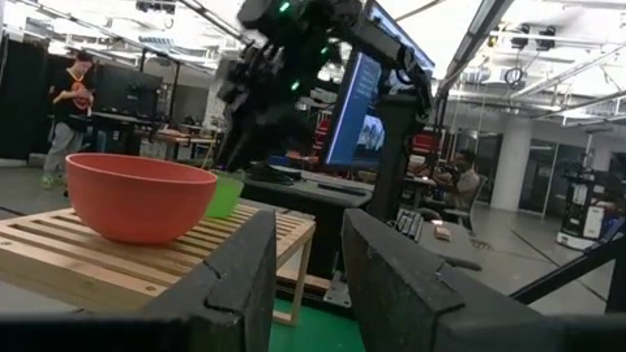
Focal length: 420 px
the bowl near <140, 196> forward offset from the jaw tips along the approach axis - 0.228 meters
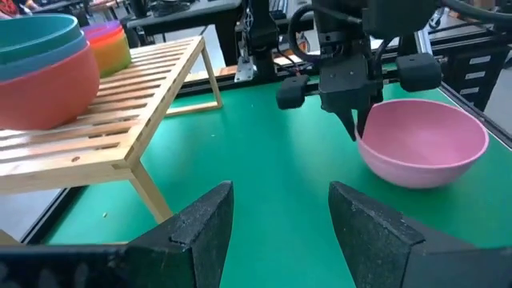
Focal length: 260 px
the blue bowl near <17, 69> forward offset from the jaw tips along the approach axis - 0.153 meters
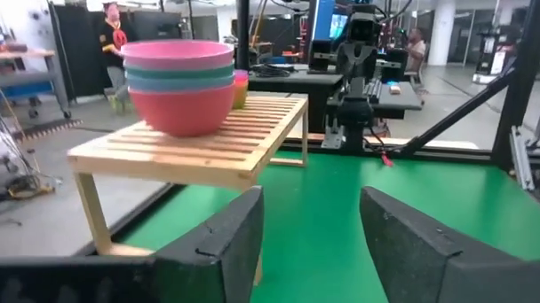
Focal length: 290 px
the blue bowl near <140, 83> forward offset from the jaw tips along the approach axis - 0.256 meters
